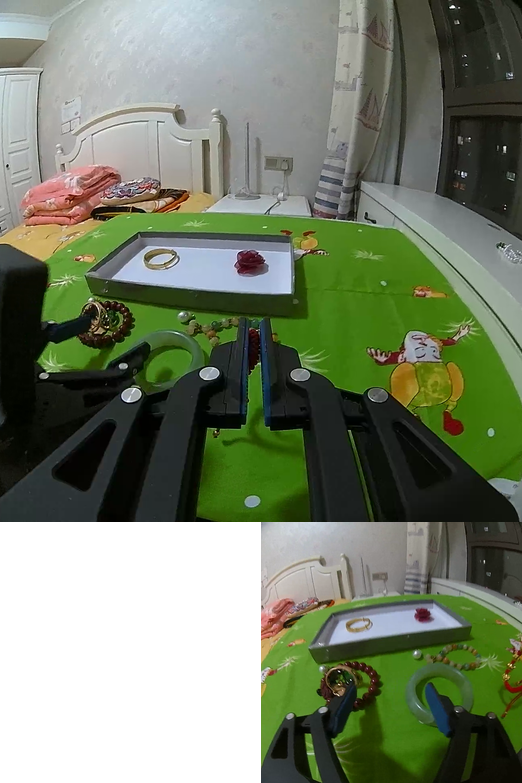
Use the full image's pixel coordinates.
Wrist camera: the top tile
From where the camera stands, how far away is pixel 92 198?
4.188 feet

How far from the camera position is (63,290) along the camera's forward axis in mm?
310

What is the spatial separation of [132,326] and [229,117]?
1478 mm

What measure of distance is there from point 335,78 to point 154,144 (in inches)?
48.18

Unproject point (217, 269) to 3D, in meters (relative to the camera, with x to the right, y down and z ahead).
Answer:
(-0.066, 0.013, 0.375)

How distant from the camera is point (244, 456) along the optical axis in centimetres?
14.1

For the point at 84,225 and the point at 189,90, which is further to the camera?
the point at 189,90

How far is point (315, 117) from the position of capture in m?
1.308

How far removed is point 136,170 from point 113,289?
1.589 m

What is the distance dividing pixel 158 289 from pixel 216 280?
0.092m

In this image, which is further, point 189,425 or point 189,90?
point 189,90

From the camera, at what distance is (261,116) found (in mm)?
1345

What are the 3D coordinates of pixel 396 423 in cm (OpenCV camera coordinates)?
(3.7, 4.3, 4.8)

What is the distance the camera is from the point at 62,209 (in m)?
1.156

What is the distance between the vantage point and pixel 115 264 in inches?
14.51

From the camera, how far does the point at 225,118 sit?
1370 mm

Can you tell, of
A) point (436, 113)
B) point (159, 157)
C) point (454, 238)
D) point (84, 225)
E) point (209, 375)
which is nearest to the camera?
point (209, 375)
